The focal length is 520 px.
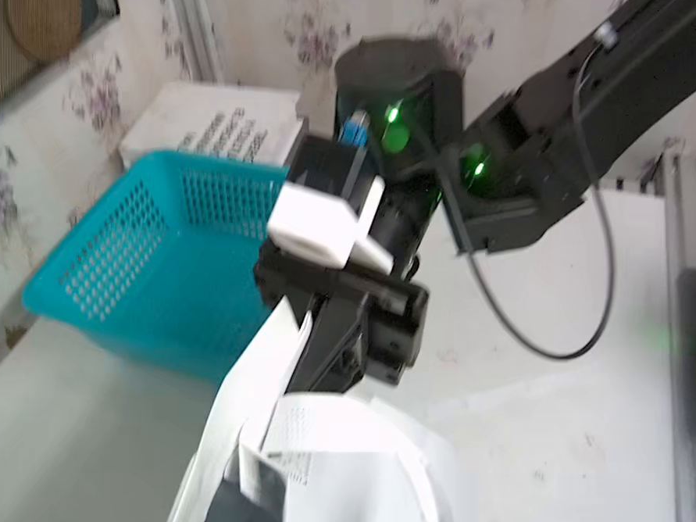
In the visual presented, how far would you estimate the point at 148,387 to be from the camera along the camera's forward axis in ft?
1.832

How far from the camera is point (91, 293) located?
58.8cm

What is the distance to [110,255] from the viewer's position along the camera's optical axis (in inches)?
24.32

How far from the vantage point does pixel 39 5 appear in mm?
521

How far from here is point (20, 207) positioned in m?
0.642

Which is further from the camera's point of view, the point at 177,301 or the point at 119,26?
the point at 119,26

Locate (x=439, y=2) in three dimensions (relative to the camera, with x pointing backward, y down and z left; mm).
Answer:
(-757, -335, -123)

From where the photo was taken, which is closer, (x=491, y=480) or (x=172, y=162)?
(x=491, y=480)

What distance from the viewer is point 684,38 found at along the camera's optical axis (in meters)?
0.294

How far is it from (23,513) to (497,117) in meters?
0.525

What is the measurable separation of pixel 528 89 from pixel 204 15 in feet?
2.246

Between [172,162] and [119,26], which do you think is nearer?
[172,162]

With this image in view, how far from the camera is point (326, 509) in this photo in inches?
9.10

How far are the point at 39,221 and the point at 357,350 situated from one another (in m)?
0.565

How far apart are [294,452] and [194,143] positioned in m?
0.566

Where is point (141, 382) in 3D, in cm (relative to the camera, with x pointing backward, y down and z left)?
(-56.3, 12.6, 23.0)

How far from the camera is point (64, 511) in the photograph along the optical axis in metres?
0.472

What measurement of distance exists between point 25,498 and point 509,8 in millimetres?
791

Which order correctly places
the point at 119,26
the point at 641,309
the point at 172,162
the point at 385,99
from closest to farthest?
the point at 385,99 → the point at 641,309 → the point at 172,162 → the point at 119,26

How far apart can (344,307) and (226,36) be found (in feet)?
2.459

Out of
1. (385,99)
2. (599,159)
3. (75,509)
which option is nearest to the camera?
(385,99)

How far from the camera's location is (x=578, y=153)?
33.1cm

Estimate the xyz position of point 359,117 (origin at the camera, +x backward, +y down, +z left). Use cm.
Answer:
(-29.4, -7.3, -0.5)
